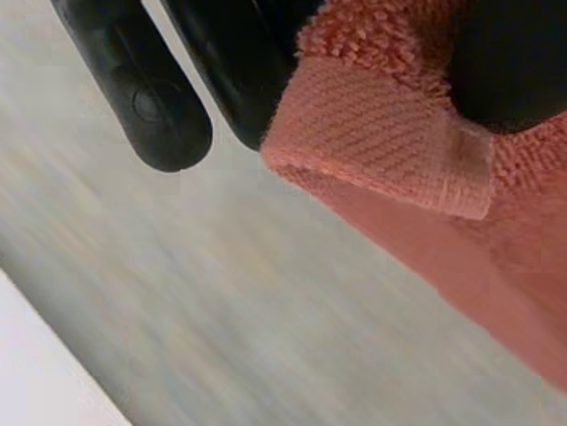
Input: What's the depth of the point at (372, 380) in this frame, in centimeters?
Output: Around 53.2 centimeters
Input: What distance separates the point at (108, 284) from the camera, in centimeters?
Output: Around 58.9 centimeters
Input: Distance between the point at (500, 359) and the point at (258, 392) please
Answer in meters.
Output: Around 0.203 meters
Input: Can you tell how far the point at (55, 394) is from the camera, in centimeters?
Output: Around 57.5 centimeters
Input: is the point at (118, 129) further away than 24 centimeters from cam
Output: Yes
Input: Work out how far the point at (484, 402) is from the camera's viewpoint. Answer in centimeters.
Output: Around 51.1 centimeters
